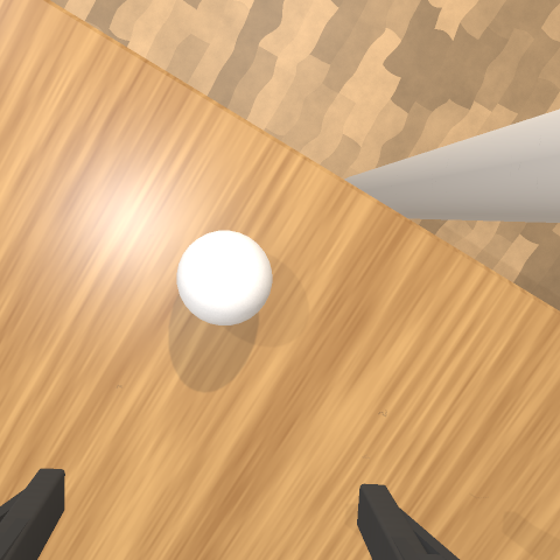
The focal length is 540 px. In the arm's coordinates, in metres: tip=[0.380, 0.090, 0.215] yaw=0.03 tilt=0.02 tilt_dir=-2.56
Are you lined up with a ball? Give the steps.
Ball: at (224, 278)
Going straight down, the gripper lands at: (223, 347)
Error right in the image ≈ 0.000 m
Error up in the image ≈ 0.039 m
Image right, in the arm's axes = (cos(yaw), sin(yaw)) = (cos(0.03), sin(0.03)) = (1.000, 0.030)
Image up, in the arm's axes = (-sin(yaw), cos(yaw)) = (-0.030, 1.000)
Move = error right × image right + error up × image up = 0.000 × (1.000, 0.030) + 0.039 × (-0.030, 1.000) = (-0.001, 0.039) m
Target = tip + move = (0.380, 0.090) + (-0.001, 0.039) = (0.379, 0.129) m
Distance to move = √((-0.001)² + 0.039²) = 0.039 m
Lined up (within 0.02 m)? 0.039 ≥ 0.02, so no
